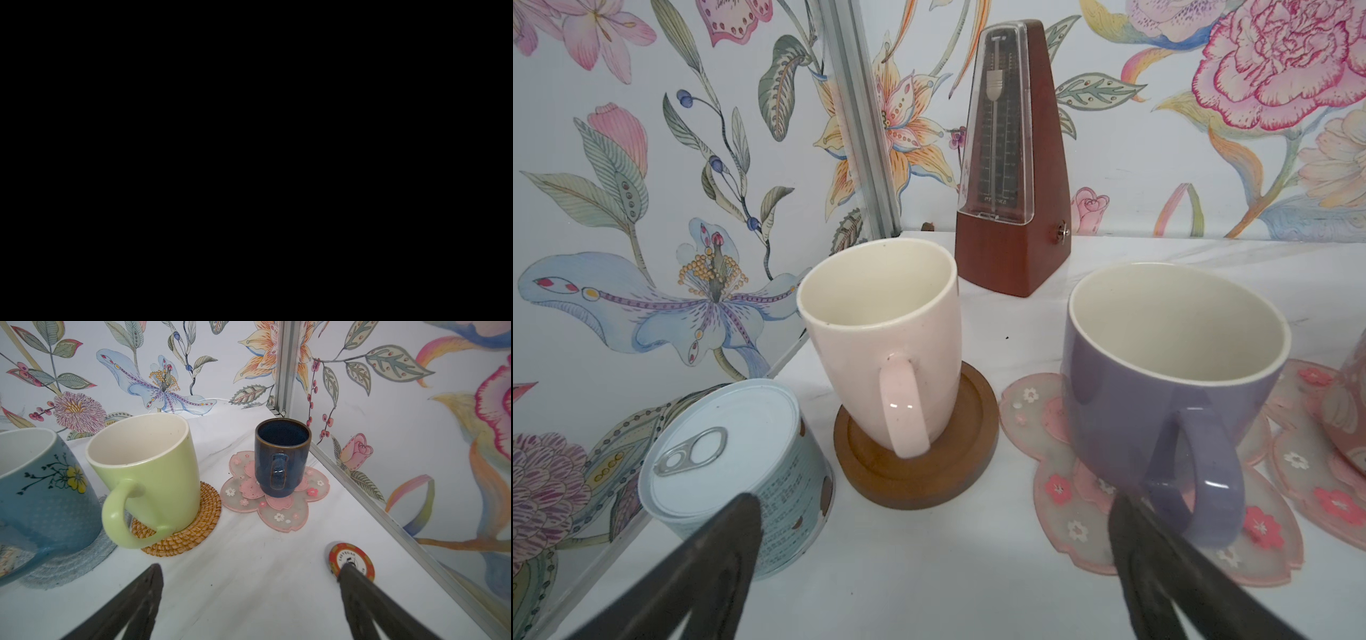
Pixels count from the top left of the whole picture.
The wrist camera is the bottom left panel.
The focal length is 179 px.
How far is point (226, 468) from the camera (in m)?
0.291
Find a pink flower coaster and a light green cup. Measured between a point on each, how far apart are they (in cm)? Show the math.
Pink flower coaster: pixel (287, 511), depth ≈ 22.5 cm
Light green cup: pixel (149, 476), depth ≈ 13.4 cm
Gap across the image ≈ 13.1 cm
Depth gap = 22.5 - 13.4 = 9.1 cm
Straight-line distance = sqrt(gap across the image^2 + depth gap^2) = sqrt(13.1^2 + 9.1^2) = 16.0 cm
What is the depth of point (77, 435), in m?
0.405
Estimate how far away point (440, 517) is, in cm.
21.2
